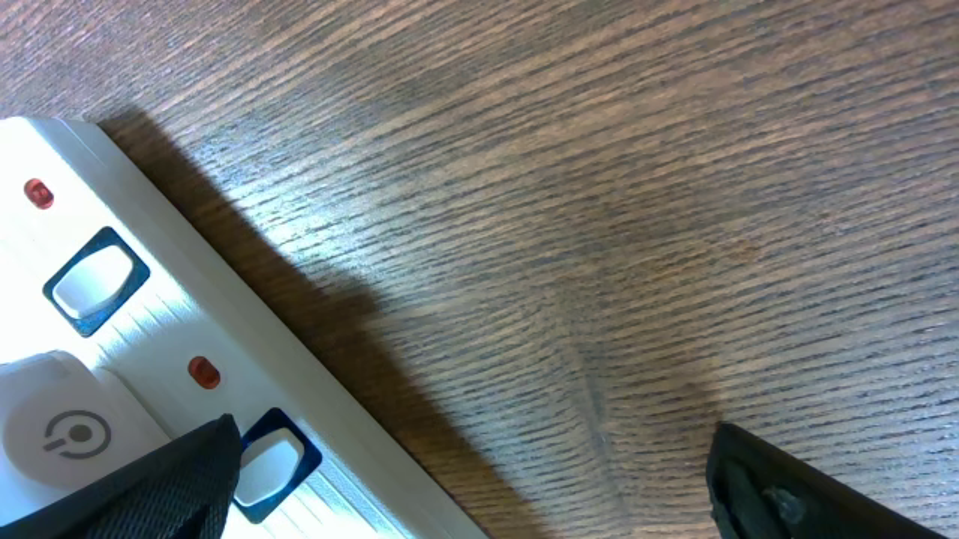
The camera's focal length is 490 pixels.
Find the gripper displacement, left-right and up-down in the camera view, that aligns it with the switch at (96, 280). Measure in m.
It needs 0.083m left and 0.025m up.
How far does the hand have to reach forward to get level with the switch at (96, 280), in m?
0.022m.
